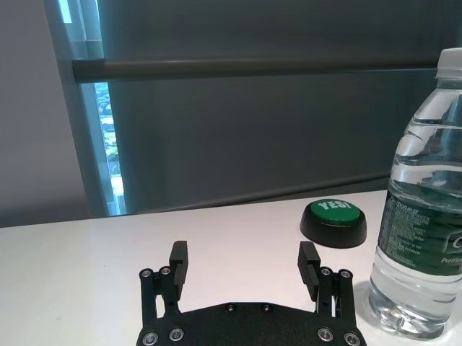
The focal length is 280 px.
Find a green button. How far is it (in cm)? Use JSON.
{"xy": [334, 212], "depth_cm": 35.4}
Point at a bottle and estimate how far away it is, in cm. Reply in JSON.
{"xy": [416, 277], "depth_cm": 21.0}
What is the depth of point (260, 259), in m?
0.326
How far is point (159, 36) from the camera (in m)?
0.717
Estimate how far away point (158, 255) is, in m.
0.338
